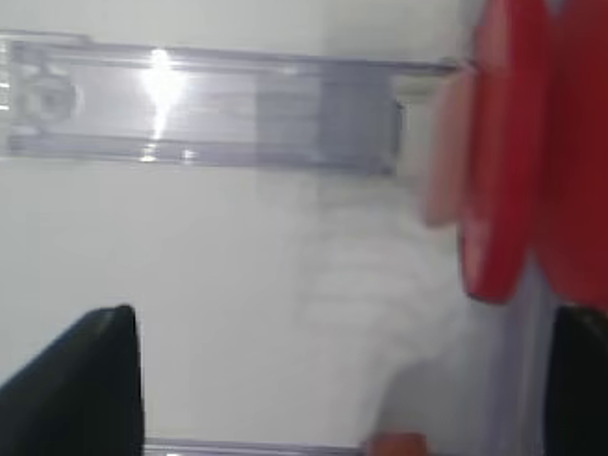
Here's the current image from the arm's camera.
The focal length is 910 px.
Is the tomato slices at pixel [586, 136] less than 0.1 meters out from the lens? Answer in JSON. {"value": false}
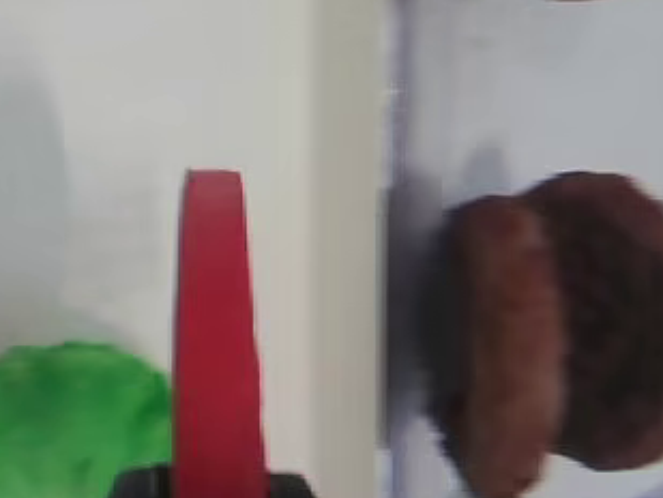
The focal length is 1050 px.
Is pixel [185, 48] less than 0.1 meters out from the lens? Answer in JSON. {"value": false}
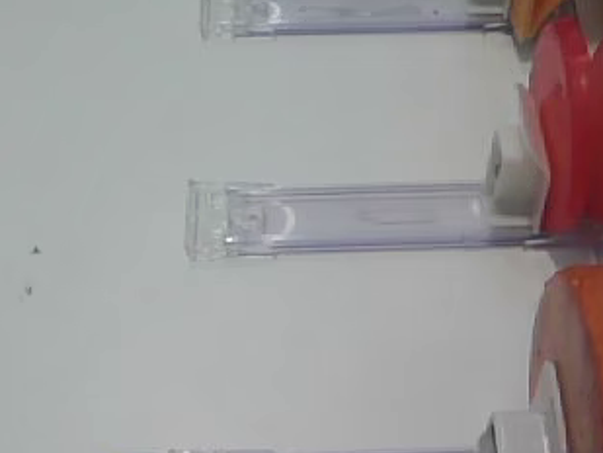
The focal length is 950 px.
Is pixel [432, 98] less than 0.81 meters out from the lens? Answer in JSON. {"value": true}
